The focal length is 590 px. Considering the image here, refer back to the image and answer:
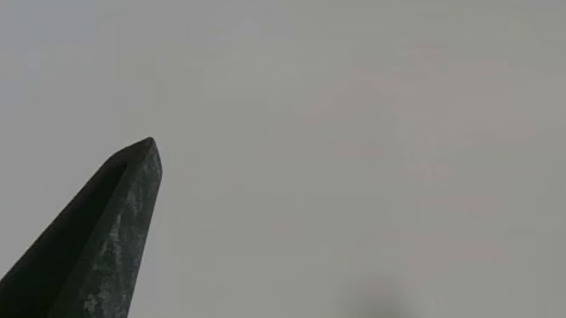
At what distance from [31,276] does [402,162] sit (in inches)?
7.25

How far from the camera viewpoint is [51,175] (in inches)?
10.19

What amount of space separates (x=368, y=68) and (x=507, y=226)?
11.6cm

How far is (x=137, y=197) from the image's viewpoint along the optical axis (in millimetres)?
114

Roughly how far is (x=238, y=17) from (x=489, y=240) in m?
0.199

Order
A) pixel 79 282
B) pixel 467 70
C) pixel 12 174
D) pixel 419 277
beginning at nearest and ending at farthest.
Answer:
1. pixel 79 282
2. pixel 419 277
3. pixel 12 174
4. pixel 467 70

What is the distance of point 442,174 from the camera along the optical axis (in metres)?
0.240

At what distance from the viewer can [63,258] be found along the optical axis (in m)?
0.090

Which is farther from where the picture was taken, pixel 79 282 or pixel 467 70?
pixel 467 70

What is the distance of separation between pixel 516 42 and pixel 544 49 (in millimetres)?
15

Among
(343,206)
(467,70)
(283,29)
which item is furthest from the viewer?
(283,29)

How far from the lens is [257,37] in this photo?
32.6 cm

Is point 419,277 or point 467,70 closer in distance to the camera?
point 419,277

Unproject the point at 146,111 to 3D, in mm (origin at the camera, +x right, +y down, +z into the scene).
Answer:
(-64, -23, 287)

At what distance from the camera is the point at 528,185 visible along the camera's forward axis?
0.760 ft

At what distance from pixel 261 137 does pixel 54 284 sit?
18.4 cm

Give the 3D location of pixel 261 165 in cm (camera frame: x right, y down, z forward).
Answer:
(-0.9, 0.3, 25.3)

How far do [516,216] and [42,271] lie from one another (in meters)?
0.183

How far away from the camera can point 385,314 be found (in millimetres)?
195

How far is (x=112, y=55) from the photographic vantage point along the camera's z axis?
324 mm

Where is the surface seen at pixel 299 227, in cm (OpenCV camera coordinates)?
(0.7, 2.7, 22.6)

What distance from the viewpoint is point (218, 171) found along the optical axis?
9.94 inches

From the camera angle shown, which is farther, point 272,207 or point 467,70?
point 467,70
